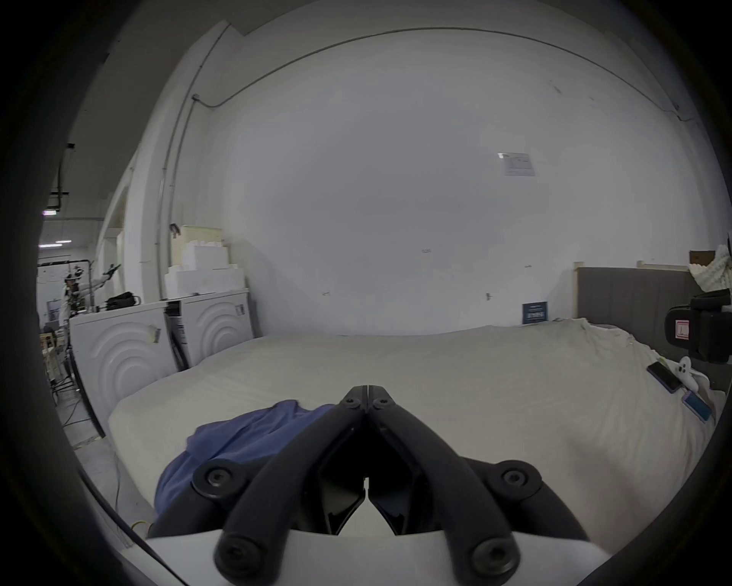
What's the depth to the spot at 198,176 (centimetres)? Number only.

162.3

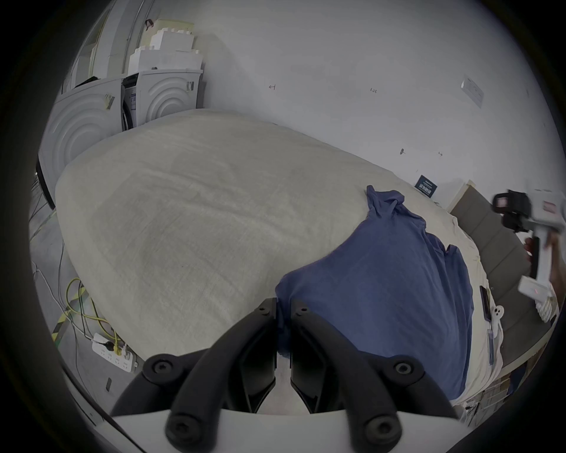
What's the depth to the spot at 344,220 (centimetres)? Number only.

36.5

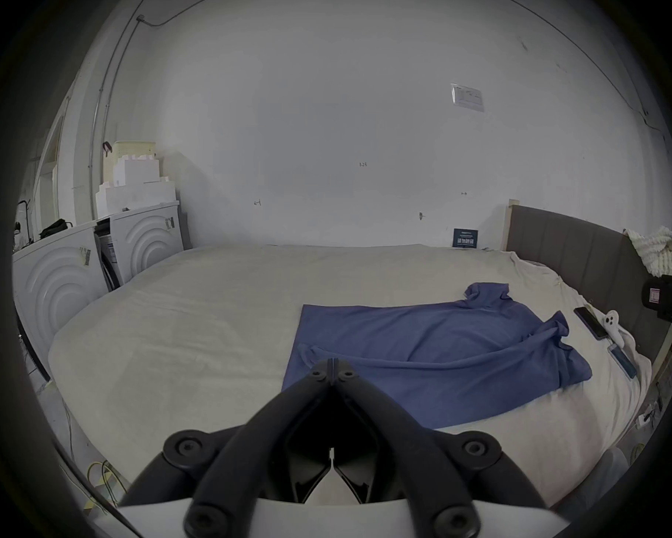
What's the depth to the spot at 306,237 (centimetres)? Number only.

124.7

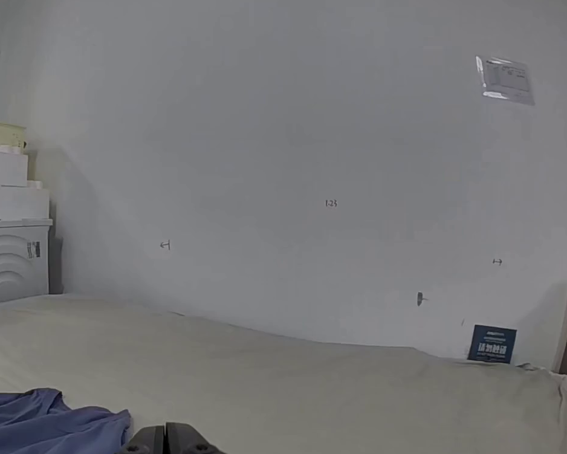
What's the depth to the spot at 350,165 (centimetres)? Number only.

119.6

